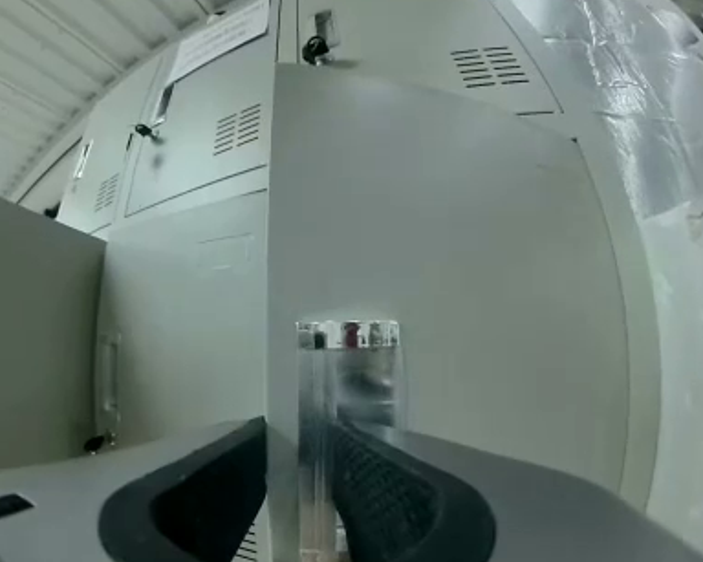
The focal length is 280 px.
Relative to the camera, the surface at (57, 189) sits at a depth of 1616 millimeters.
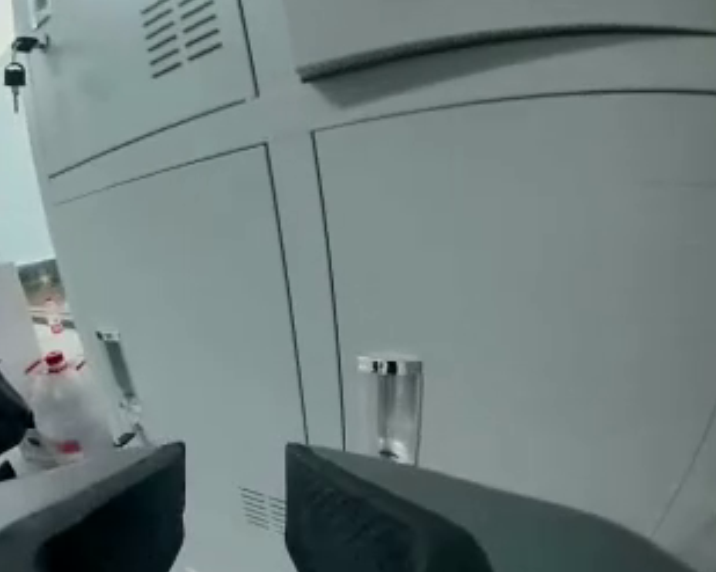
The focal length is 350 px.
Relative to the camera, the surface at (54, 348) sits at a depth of 1175 millimeters.
